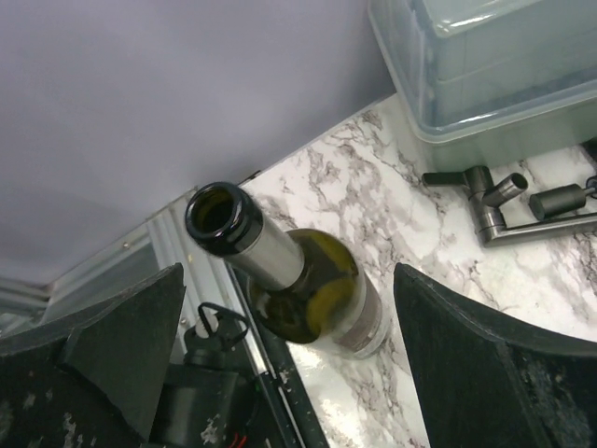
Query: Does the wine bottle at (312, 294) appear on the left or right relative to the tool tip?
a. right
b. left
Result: a
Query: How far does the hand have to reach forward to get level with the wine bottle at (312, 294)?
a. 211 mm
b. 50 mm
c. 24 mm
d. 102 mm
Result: c
